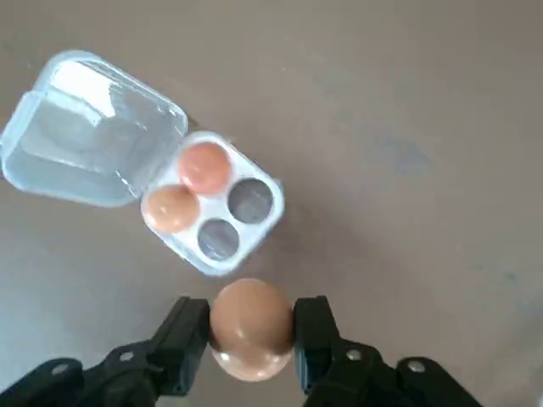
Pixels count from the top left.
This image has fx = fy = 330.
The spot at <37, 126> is 4.4 inches above the table.
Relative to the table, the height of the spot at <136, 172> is 1.4 inches.
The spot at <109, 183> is 1.8 inches above the table.
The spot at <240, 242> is 1.2 inches above the table.
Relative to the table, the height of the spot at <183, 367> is 8.5 inches.
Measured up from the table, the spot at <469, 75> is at 0.0 inches.
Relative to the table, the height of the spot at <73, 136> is 3.0 inches.
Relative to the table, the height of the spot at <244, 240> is 1.2 inches.
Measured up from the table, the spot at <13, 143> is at 4.7 inches.
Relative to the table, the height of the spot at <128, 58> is 0.0 inches.
